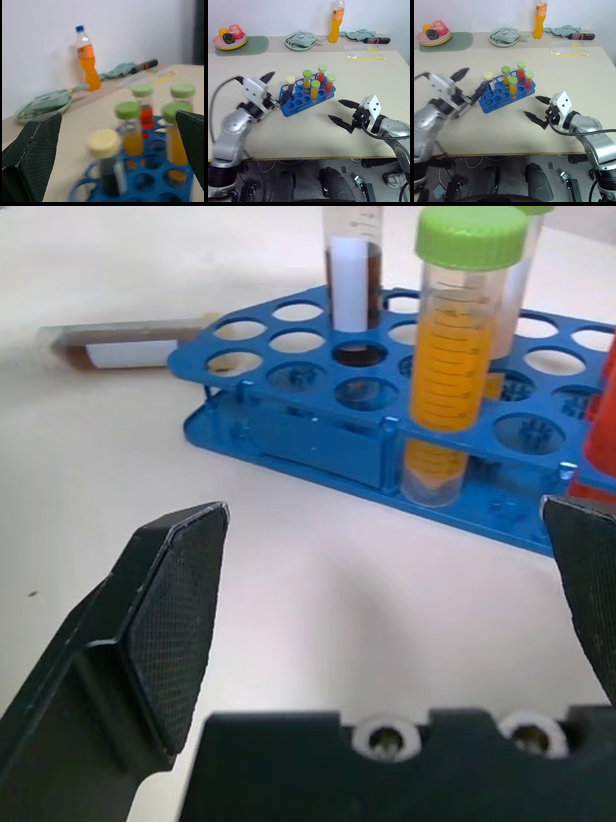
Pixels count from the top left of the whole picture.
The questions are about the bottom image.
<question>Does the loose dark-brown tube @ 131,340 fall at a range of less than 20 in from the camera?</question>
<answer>Yes.</answer>
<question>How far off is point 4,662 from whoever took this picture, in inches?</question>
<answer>Estimated at 7 in.</answer>
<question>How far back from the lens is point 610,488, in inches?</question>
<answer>7 in.</answer>
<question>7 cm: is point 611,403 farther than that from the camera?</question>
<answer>Yes.</answer>
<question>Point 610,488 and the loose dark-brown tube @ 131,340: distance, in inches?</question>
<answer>Around 11 in.</answer>
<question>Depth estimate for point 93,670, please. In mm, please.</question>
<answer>It's 62 mm away.</answer>
